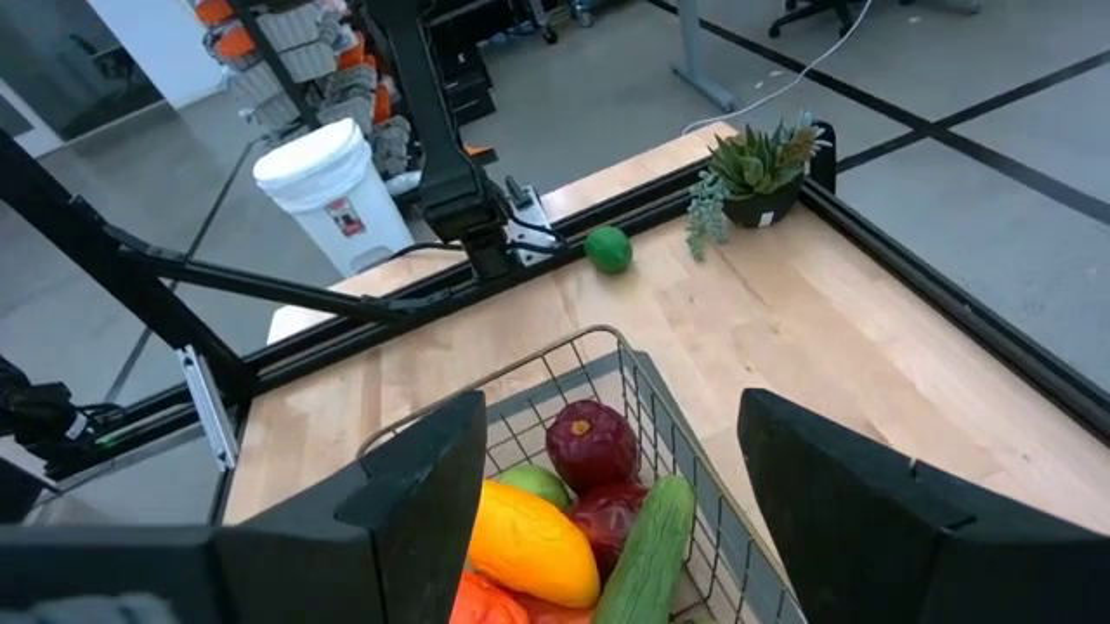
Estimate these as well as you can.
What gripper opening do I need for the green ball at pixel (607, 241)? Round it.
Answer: 6 cm.
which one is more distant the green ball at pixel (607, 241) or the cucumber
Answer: The green ball.
